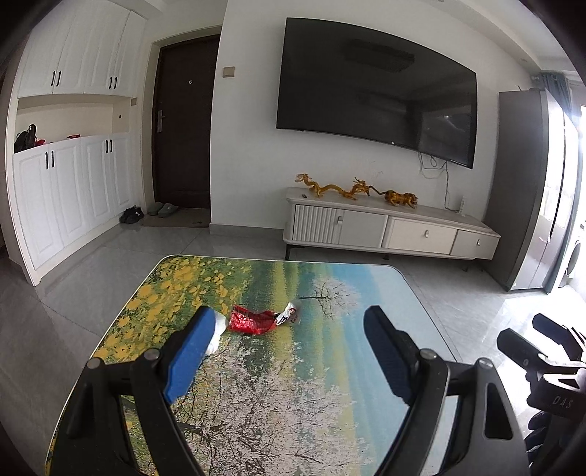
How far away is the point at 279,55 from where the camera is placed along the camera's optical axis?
113.3 cm

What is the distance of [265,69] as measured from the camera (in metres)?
1.187

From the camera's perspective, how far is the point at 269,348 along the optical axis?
0.998 ft

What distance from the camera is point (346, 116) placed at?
125.9 cm

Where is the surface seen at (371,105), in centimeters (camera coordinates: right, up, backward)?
(53.8, 93.9, -121.0)

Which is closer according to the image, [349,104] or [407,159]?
[349,104]

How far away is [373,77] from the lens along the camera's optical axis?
1.115m

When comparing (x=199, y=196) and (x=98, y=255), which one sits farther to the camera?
(x=199, y=196)

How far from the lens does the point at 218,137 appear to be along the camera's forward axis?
1.418m

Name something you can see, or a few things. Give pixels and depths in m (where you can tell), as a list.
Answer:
- tissue (220,326)
- low TV cabinet (388,227): 1.345 m
- dark door (183,121): 1.881 m
- wall TV (377,92): 1.160 m
- red foil wrapper (253,321): 0.334 m
- landscape-printed table (293,385): 0.250 m

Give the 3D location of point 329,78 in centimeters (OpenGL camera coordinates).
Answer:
(25.4, 109.0, -114.1)

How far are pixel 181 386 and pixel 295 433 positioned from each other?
0.204 metres

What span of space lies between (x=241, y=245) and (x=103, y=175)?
5.086 feet

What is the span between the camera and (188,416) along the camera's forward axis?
0.187 m

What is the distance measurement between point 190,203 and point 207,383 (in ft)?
7.642

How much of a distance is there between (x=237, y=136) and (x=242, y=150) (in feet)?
0.356

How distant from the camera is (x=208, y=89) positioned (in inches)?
68.01

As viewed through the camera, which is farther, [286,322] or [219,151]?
[219,151]
